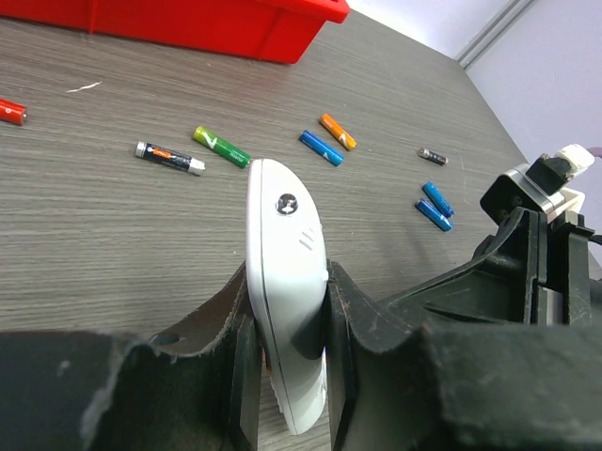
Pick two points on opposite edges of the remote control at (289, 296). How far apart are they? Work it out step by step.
True span ≈ 2.0 cm
Edges: (248, 296), (324, 296)
Span in the image = 324 - 248 = 76 px
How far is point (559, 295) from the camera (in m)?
0.19
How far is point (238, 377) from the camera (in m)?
0.08
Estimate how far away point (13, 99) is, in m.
0.21
